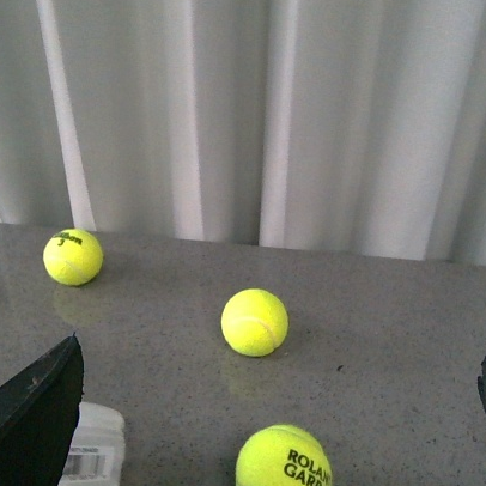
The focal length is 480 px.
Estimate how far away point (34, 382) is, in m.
0.082
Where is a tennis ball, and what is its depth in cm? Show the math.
Pixel: (284, 477)
Opposite edges: (236, 475), (332, 475)
Apparent size = 332 - 236 = 96 px
True size ≈ 6.4 cm
Depth = focal length * true size / apparent size = 480 * 6.4 / 96 = 32.0 cm
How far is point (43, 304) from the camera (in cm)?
56.0
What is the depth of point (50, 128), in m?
0.663
